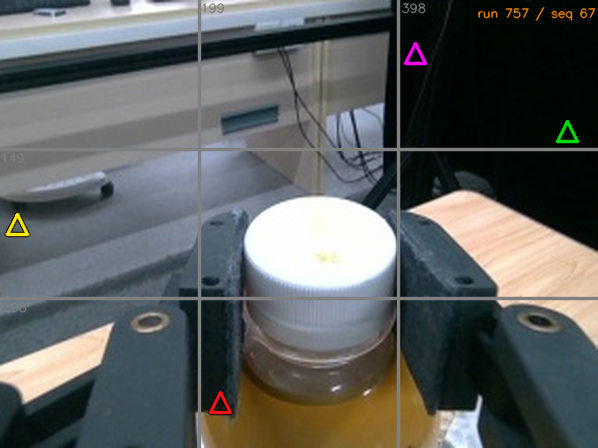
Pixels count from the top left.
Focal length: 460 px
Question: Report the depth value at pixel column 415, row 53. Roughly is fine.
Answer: 1.4 m.

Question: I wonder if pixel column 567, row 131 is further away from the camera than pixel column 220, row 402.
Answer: Yes.

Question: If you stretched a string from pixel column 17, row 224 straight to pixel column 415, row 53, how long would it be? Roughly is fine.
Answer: 1.5 m.

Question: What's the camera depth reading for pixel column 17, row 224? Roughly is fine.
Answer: 1.7 m.

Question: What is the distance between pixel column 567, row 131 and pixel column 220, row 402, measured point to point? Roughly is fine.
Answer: 1.5 m.

